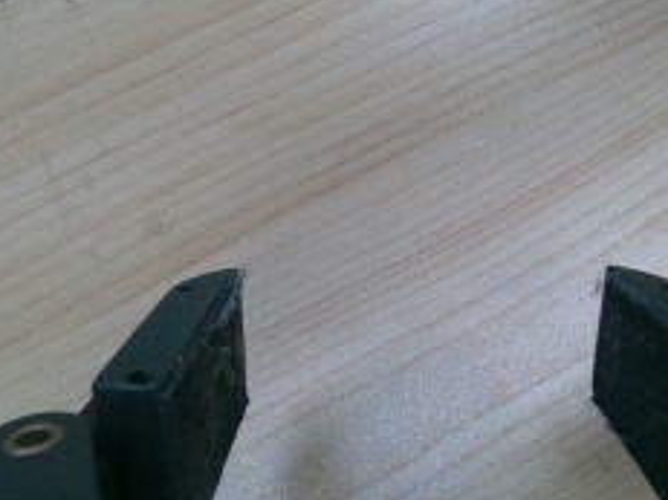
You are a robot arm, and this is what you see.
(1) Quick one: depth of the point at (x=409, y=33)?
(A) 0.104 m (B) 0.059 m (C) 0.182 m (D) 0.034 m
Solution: C
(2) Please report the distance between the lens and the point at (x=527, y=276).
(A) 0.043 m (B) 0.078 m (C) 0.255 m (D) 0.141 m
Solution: D
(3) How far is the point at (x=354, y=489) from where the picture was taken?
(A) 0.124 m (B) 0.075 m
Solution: A
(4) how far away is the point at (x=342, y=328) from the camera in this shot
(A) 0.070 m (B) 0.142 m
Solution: B
